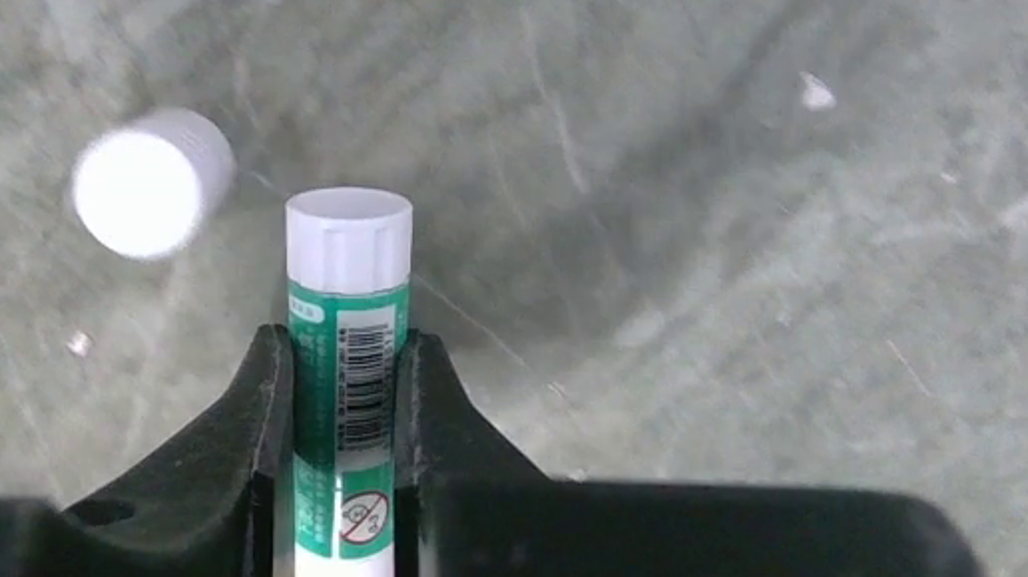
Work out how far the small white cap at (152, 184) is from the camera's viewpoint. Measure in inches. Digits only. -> 5.0
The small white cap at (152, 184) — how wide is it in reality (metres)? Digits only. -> 0.026
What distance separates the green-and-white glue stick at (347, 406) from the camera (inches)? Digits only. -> 5.4
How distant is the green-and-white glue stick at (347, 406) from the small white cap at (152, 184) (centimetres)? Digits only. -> 4.6
